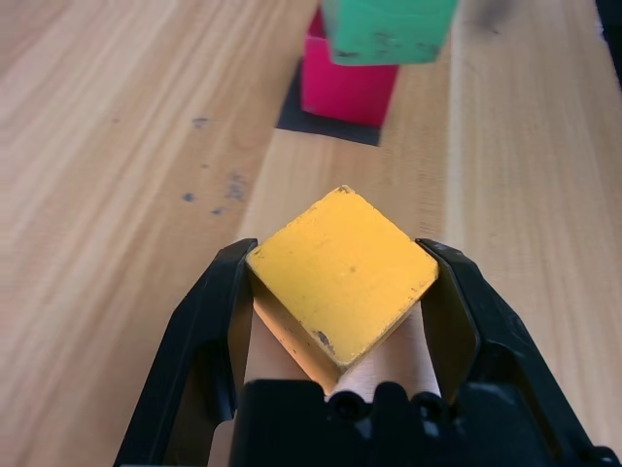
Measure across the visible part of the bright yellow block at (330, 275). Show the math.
True size ≈ 3.7 cm
Edges: (284, 227), (386, 333)
Size in pixels = sqrt((386 - 284)^2 + (333 - 227)^2) = 147 px
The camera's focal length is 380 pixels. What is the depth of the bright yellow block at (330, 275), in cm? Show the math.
Depth = focal length * true size / size in pixels = 380 * 3.7 / 147 = 9.6 cm
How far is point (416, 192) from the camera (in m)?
0.162
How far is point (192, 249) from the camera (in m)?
0.142
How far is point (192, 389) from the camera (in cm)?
7.1
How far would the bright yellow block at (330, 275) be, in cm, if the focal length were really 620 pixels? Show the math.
Depth = focal length * true size / size in pixels = 620 * 3.7 / 147 = 15.6 cm
